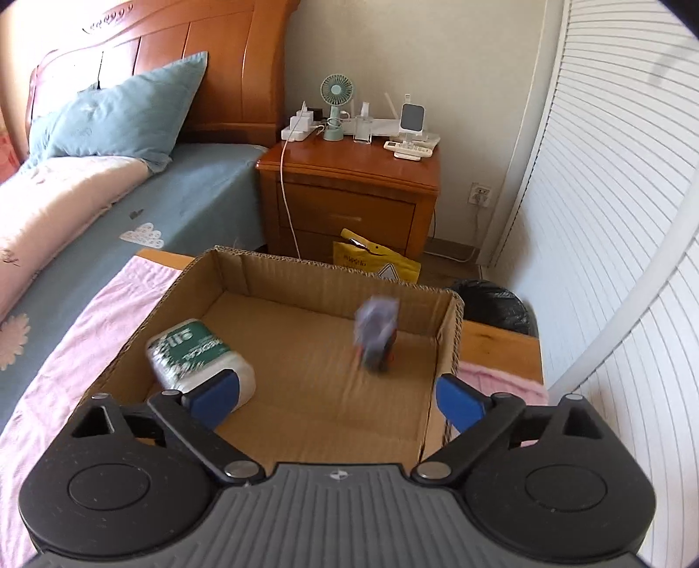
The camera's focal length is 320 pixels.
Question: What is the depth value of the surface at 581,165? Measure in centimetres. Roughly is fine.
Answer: 56 cm.

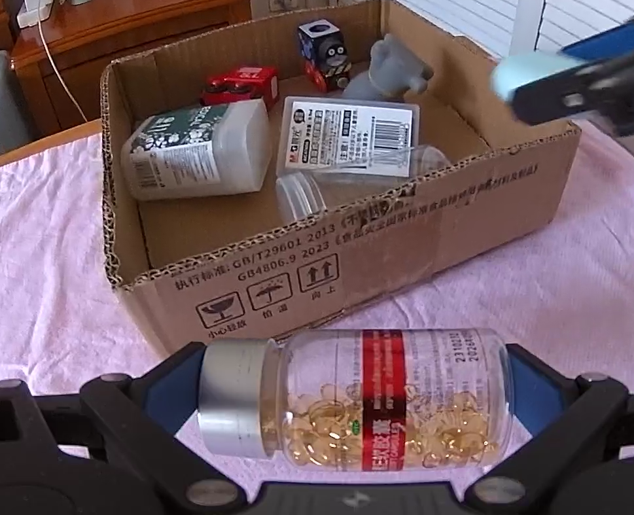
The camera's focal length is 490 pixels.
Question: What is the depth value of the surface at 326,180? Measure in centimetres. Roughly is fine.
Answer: 29 cm.

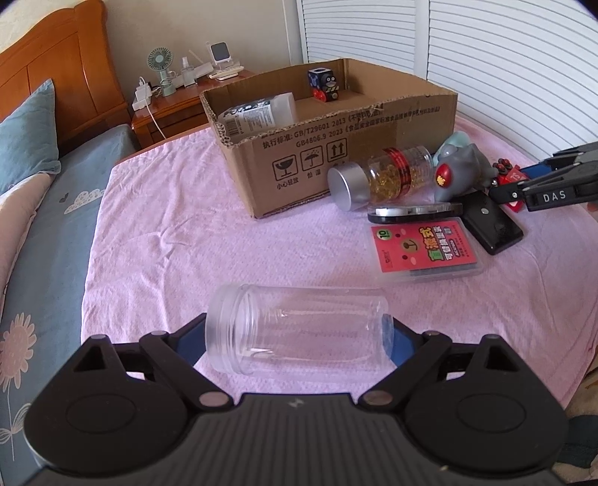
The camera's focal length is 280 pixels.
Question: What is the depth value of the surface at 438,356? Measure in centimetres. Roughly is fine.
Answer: 8 cm.

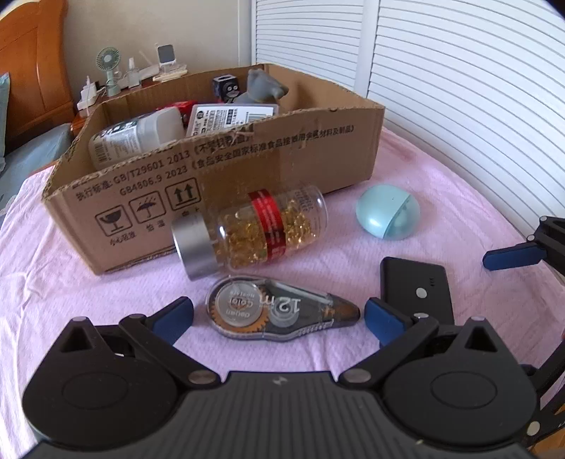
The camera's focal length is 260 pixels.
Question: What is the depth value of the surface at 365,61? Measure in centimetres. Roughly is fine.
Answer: 50 cm.

